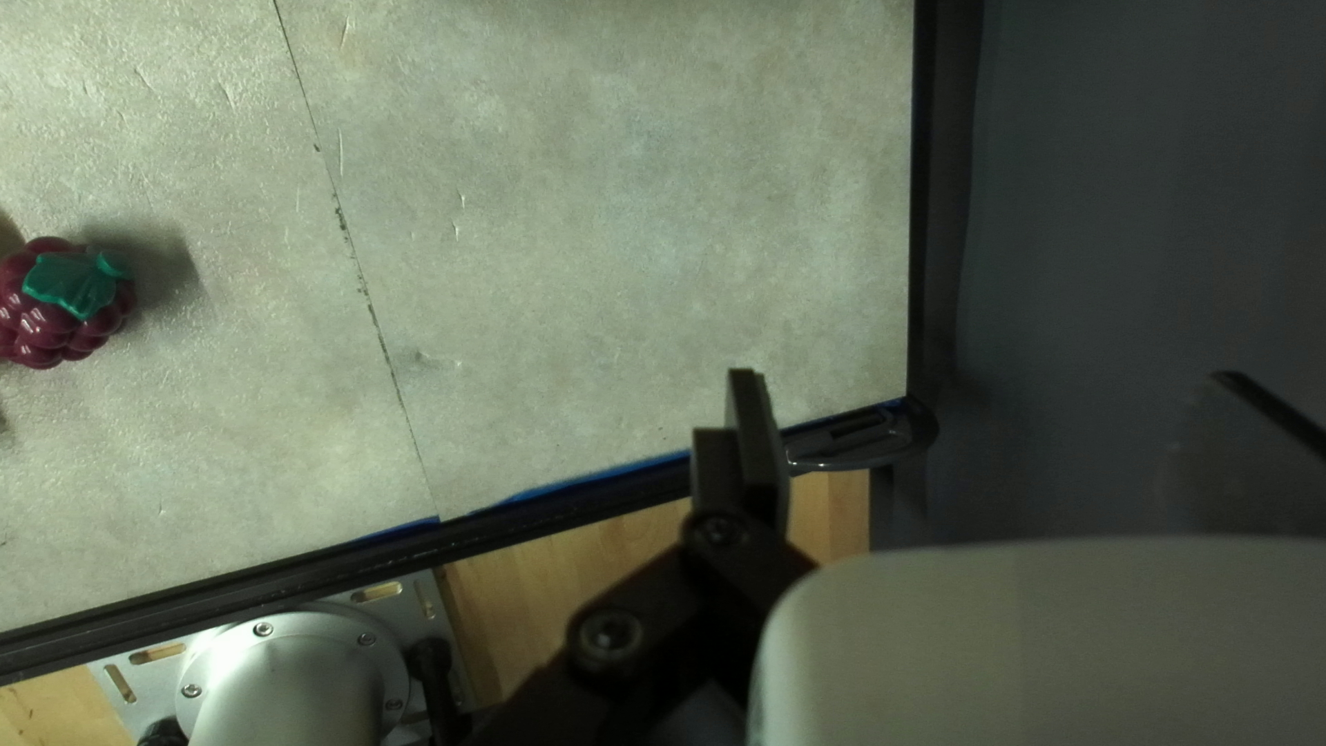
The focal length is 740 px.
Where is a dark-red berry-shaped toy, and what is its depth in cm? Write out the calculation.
Pixel: (66, 283)
Opposite edges: (68, 241), (68, 360)
Span in the image = 360 − 241 = 119 px
True span ≈ 5.0 cm
Depth = focal length × true span ÷ span in the image = 740 × 5.0 ÷ 119 = 31.1 cm
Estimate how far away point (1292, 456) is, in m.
0.12
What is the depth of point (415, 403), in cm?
39.9
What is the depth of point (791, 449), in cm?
45.6
